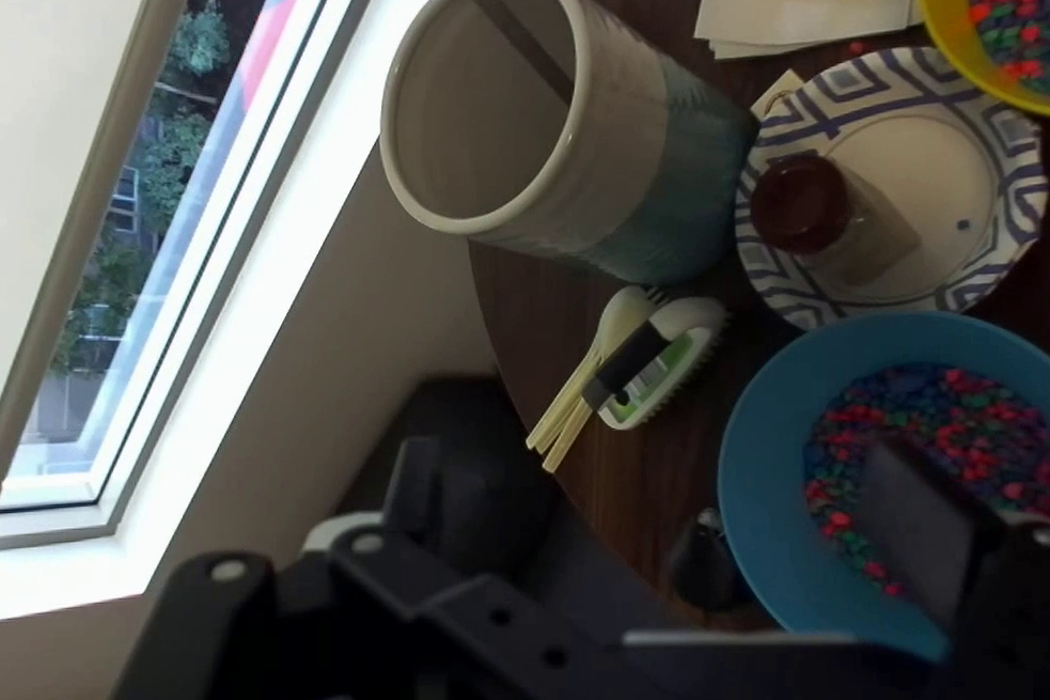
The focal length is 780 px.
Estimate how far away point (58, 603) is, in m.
1.21
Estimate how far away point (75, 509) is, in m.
1.40
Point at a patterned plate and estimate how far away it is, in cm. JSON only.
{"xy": [1022, 187], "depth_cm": 36.2}
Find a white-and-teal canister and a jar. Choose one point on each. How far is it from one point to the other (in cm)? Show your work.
White-and-teal canister: pixel (610, 150), depth ≈ 35.5 cm
Jar: pixel (801, 204), depth ≈ 35.0 cm
Difference in the image plane ≈ 8.9 cm
Depth difference = 35.5 - 35.0 = 0.5 cm
Total distance = √(difference in the image plane² + depth difference²) = √(8.9² + 0.5²) = 8.9 cm
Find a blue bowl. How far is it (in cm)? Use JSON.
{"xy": [770, 470], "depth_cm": 42.9}
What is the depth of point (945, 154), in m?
0.40
